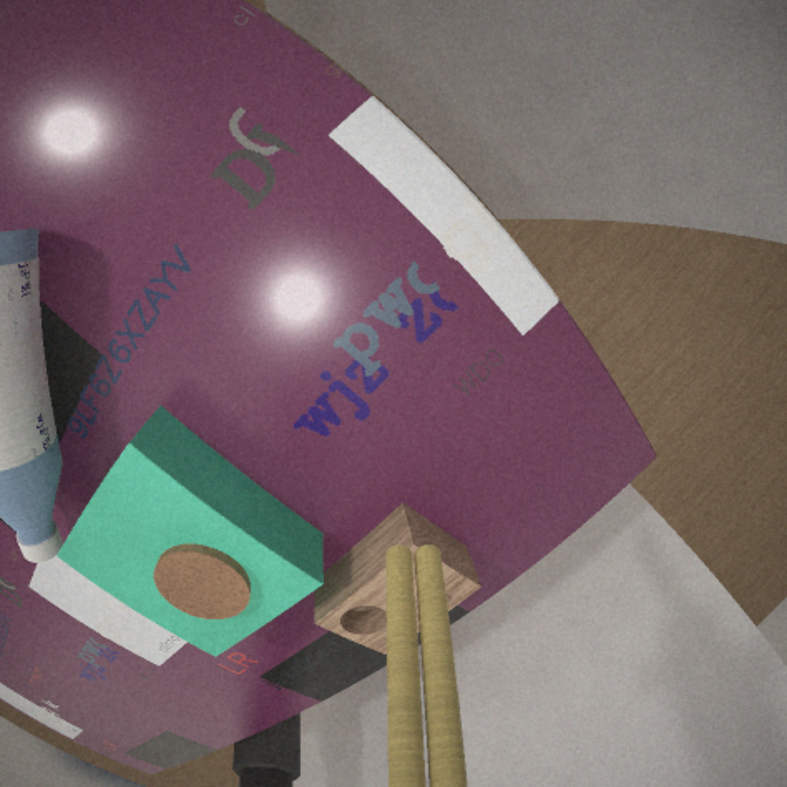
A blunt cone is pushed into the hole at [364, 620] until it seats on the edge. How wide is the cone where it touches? 3.0 centimeters.
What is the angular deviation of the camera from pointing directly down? 23 deg.
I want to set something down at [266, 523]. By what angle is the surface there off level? 90 deg.
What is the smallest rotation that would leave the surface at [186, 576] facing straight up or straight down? 0 deg.
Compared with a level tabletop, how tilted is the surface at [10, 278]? 72 deg.
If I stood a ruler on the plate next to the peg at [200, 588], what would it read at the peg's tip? 0.6 centimeters.
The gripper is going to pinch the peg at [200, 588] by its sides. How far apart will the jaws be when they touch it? 5.4 centimeters.
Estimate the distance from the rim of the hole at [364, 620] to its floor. 2.0 centimeters.
